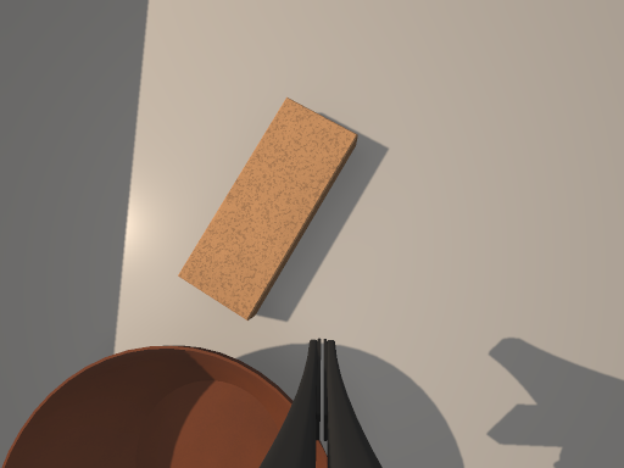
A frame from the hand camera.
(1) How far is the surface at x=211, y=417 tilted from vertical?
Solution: 90°
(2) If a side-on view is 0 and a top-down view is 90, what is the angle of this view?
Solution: 83°
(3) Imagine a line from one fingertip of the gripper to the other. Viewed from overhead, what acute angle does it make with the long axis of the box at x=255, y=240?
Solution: 60°
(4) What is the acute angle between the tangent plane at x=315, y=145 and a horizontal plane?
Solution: 0°
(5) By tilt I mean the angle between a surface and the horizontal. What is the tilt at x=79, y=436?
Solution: 54°
